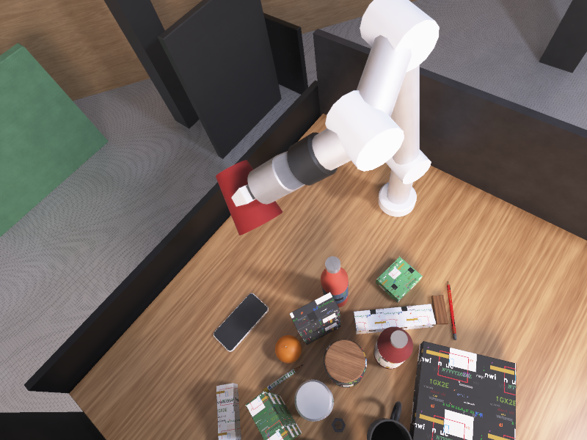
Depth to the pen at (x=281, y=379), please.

32.7 inches

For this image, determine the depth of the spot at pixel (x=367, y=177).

41.8 inches

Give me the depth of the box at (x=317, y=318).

28.1 inches

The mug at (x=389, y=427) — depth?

30.2 inches

